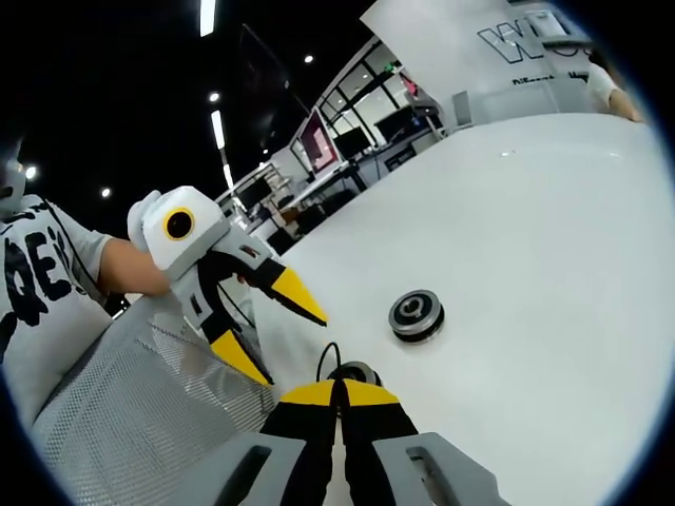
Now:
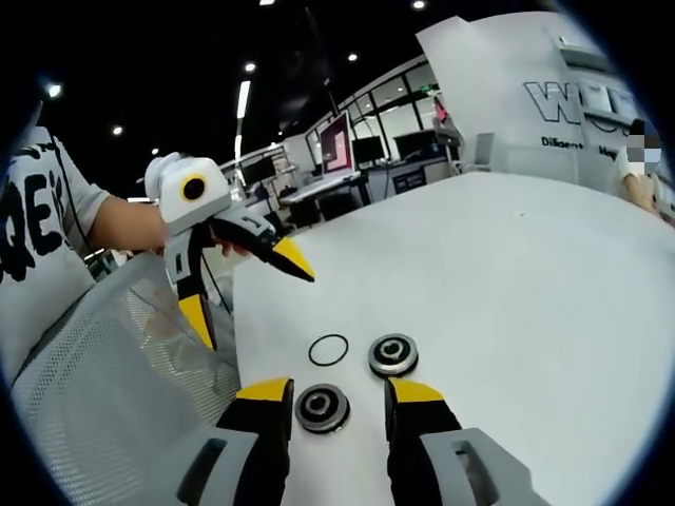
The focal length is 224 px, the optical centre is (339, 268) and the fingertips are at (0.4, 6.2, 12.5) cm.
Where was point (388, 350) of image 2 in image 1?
[408, 309]
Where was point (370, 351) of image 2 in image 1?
[390, 315]
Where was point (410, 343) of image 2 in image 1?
[431, 295]
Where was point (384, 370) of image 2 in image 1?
[407, 331]
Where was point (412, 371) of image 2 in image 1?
[440, 325]
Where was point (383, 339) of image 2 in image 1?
[401, 300]
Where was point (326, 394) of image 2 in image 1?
[351, 372]
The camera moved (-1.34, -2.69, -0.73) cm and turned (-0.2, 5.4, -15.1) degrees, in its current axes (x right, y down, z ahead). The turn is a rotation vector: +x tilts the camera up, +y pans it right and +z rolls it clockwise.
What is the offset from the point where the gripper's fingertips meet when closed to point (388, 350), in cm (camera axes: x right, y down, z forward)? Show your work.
Match in image 1: (408, 309)
Lens distortion: too large to triangulate
Depth by eye: about 17.4 cm
Right of the camera: about 4.1 cm
Down from the camera: about 6.8 cm
Offset = (right, down, depth) - fingertips = (4.1, 6.8, 17.4) - (0.4, 6.2, 12.5) = (3.7, 0.6, 4.9) cm
Between the fingers? no
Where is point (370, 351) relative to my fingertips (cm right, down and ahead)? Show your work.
Match in image 1: (390, 315)
Lens distortion: too large to triangulate
Depth by eye: about 18.1 cm
Right of the camera: about 2.6 cm
Down from the camera: about 7.1 cm
Offset = (right, down, depth) - fingertips = (2.6, 7.1, 18.1) - (0.4, 6.2, 12.5) = (2.2, 0.9, 5.6) cm
Between the fingers? no
